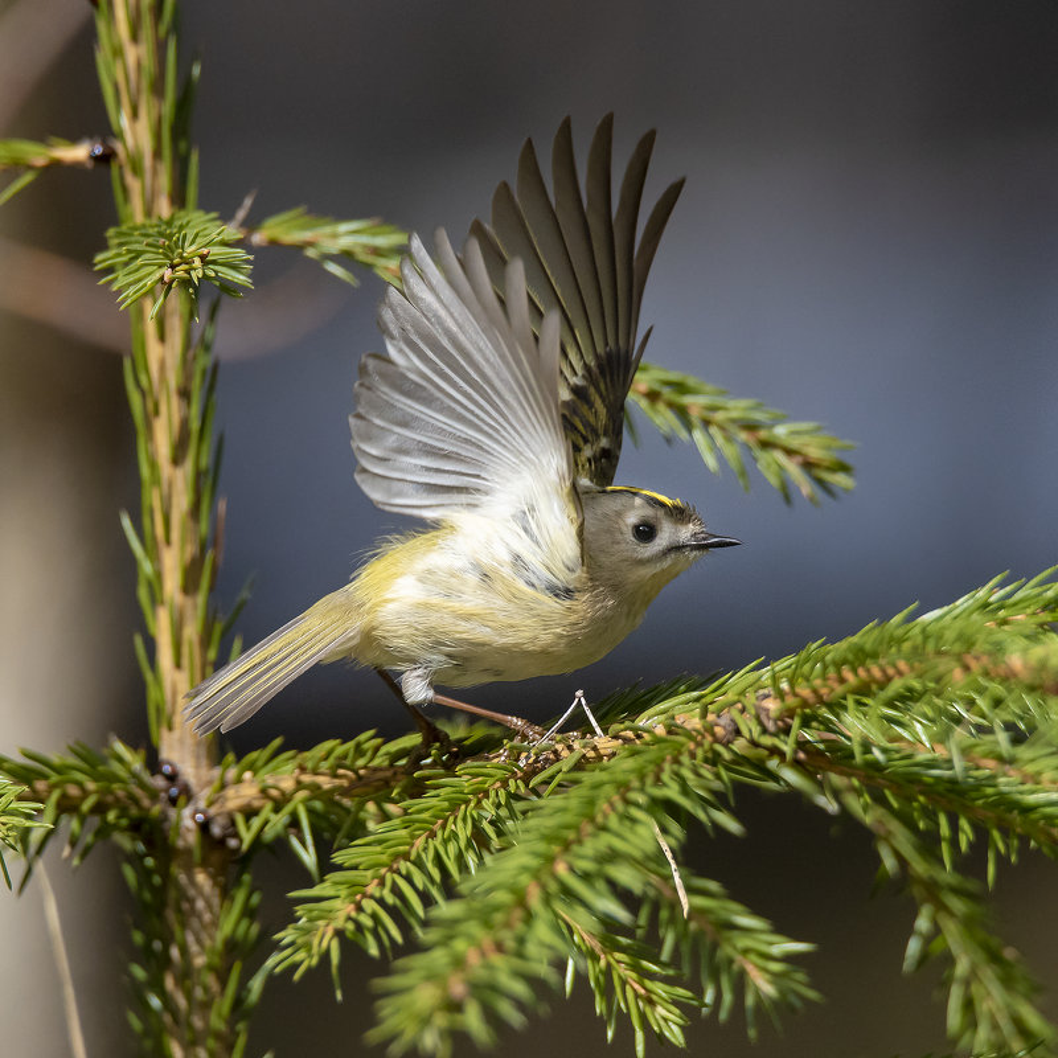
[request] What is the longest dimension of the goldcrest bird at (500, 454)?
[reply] 9.0 cm
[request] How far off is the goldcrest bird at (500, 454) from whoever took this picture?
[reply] 23.7 cm
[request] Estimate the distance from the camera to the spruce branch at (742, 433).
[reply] 25.5 cm
